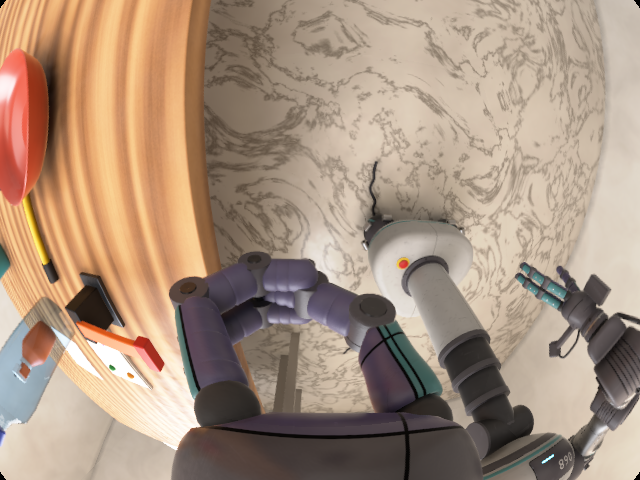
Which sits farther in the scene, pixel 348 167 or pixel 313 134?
pixel 348 167

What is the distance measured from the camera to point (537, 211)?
93.3cm

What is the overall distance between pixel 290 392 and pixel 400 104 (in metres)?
1.311

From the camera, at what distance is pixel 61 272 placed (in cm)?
21.5

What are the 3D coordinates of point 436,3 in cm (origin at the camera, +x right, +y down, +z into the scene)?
(46.5, -94.4, 52.7)

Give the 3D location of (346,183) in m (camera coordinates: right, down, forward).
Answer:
(0.103, -0.220, 0.906)

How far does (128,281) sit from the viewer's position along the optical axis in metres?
0.213

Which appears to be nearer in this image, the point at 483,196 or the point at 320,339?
the point at 483,196

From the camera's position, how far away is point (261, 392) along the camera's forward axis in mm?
1701

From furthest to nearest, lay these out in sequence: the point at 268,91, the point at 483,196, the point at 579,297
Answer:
the point at 483,196 > the point at 268,91 > the point at 579,297

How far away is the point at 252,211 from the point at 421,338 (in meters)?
1.261

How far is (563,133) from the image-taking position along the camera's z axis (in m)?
0.711

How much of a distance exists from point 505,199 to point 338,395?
185.8cm

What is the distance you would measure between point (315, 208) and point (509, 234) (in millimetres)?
1045

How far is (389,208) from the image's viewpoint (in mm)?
952

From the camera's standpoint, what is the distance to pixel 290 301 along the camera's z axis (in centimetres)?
7.4

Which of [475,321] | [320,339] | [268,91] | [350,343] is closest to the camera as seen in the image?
[350,343]

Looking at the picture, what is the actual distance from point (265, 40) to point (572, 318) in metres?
1.064

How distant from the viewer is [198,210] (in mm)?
183

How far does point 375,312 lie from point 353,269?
3.436 feet

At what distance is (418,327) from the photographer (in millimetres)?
1296

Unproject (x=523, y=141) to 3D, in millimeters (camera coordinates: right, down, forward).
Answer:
(970, -469, 772)

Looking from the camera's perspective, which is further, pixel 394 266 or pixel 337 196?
pixel 337 196
